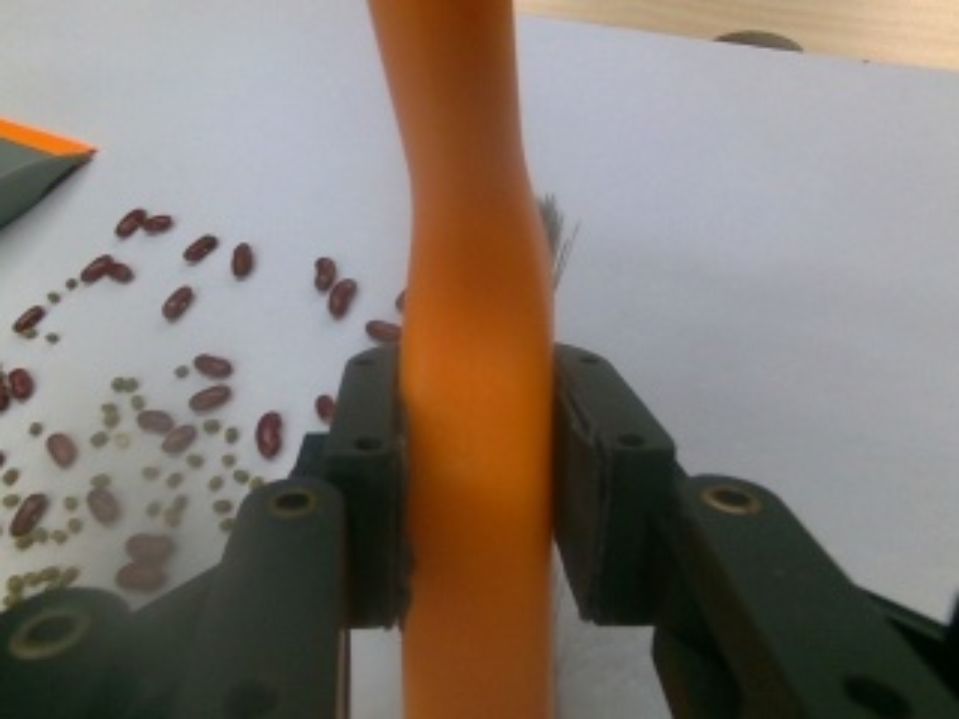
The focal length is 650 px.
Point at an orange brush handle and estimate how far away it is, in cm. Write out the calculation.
Location: (478, 340)
Edge pixels: (403, 362), (549, 354)
Size in pixels = sqrt((549 - 403)^2 + (362 - 354)^2) = 146 px
Real size ≈ 2.1 cm
Distance from the camera = focal length * real size / size in pixels = 650 * 2.1 / 146 = 9.3 cm
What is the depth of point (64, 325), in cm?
27.3
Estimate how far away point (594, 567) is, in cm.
7.9
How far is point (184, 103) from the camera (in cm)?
34.8
